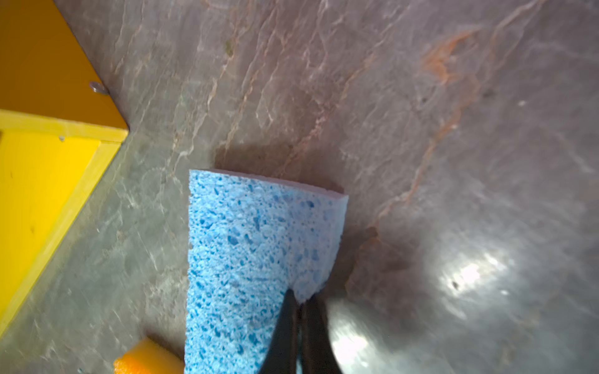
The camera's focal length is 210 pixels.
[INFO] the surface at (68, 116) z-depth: 12 cm
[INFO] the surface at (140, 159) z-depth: 14 cm
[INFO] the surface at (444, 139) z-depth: 8 cm
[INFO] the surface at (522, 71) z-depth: 7 cm
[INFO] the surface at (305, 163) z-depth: 10 cm
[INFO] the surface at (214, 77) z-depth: 12 cm
